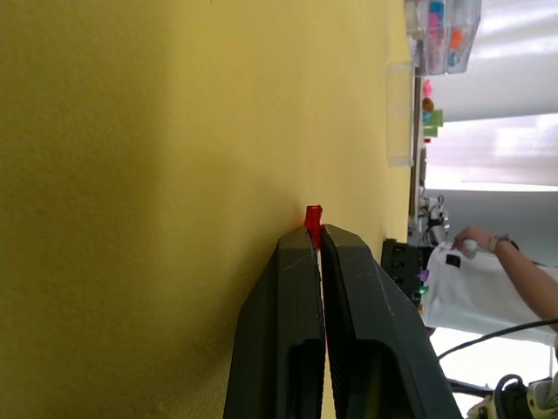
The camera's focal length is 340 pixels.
Input: The spot at (208, 247) or the spot at (412, 23), which one's closer?
[A] the spot at (412, 23)
[B] the spot at (208, 247)
Output: B
Input: How far is the fuse at (313, 216) to the spot at (51, 25)?
[A] 50 millimetres
[B] 75 millimetres
Output: B
Input: Estimate the real-world distance between the spot at (179, 183) and the spot at (169, 271).
[A] 17 millimetres
[B] 28 millimetres
Output: A
Input: The spot at (412, 23) from the spot at (207, 44), distance?
[A] 2317 millimetres
[B] 1179 millimetres
[C] 600 millimetres
Output: C
Input: The fuse at (313, 216) vs the spot at (51, 25), which is nearer the lens?
[A] the fuse at (313, 216)
[B] the spot at (51, 25)
Output: B
Input: Compute the depth of the spot at (207, 44) in camera coordinates.
[A] 35 millimetres
[B] 70 millimetres
Output: B
Input: Report the depth value at the spot at (106, 37).
[A] 129 millimetres
[B] 82 millimetres
[C] 33 millimetres
[D] 52 millimetres
Output: D
Input: Estimate the true distance between the spot at (208, 247) and the spot at (106, 37).
[A] 27 millimetres
[B] 64 millimetres
[C] 42 millimetres
Output: C
